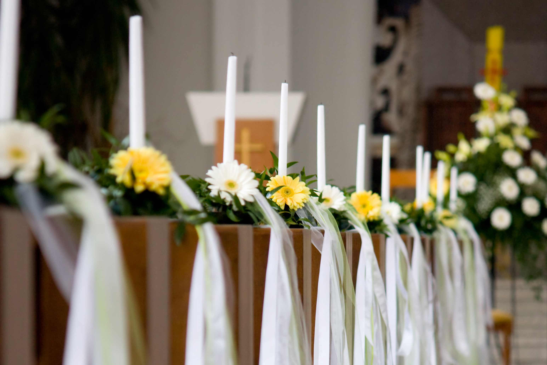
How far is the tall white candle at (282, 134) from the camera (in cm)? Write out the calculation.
Opposite edges: (284, 82), (282, 175)
Real size ≈ 21.9 cm
Size in the image = √((284 − 282)² + (175 − 82)²) = 93 px
Focal length ≈ 1470 px
Depth = focal length × real size ÷ size in the image = 1470 × 21.9 ÷ 93 = 346.2 cm
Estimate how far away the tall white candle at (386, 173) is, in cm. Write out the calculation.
Opposite edges: (386, 134), (385, 202)
Real size ≈ 19.1 cm
Size in the image = √((386 − 385)² + (202 − 134)²) = 68 px
Depth = focal length × real size ÷ size in the image = 1470 × 19.1 ÷ 68 = 412.9 cm
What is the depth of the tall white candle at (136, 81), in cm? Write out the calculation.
Opposite edges: (137, 15), (136, 147)
Real size ≈ 27.3 cm
Size in the image = √((137 − 136)² + (147 − 15)²) = 132 px
Depth = focal length × real size ÷ size in the image = 1470 × 27.3 ÷ 132 = 304.0 cm
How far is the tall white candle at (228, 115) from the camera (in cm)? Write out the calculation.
Opposite edges: (232, 54), (228, 161)
Real size ≈ 24.0 cm
Size in the image = √((232 − 228)² + (161 − 54)²) = 107 px
Depth = focal length × real size ÷ size in the image = 1470 × 24.0 ÷ 107 = 329.7 cm
